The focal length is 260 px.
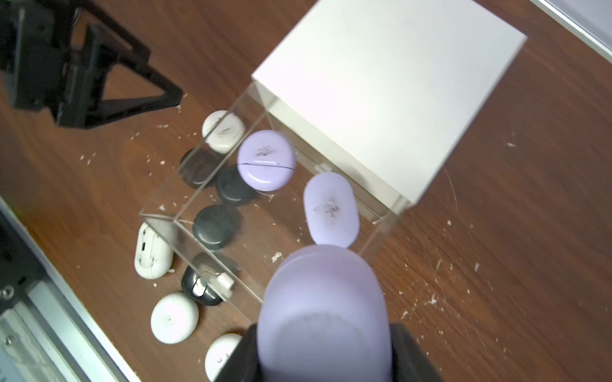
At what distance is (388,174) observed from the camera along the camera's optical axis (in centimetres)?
19.8

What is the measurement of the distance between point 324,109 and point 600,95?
17.54 inches

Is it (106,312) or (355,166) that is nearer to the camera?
(355,166)

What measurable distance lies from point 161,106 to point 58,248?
0.802 ft

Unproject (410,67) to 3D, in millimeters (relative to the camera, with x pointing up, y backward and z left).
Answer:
(96, -217, -88)

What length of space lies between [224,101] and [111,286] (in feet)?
0.86

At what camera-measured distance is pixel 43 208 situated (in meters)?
0.36

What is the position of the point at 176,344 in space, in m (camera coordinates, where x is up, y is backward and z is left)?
(-0.167, -0.312, 0.150)

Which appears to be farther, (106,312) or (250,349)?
(106,312)

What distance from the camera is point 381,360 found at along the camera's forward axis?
0.07 metres

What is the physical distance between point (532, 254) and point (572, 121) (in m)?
0.19

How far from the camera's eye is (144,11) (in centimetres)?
42.3

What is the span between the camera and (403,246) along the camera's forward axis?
0.33 metres

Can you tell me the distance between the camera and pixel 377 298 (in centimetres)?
7.9

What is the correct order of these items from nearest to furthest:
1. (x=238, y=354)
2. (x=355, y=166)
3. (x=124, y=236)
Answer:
(x=238, y=354), (x=355, y=166), (x=124, y=236)

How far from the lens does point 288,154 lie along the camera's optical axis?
23.2 centimetres

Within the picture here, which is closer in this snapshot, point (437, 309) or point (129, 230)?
point (437, 309)

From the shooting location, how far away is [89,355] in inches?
12.50

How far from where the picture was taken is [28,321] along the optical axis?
1.079 feet

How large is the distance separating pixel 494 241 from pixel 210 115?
0.40 metres

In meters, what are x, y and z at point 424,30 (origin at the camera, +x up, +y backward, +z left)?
(0.130, -0.224, -0.103)

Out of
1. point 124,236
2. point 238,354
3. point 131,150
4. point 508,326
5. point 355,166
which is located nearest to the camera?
point 238,354

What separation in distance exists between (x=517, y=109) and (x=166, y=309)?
520mm
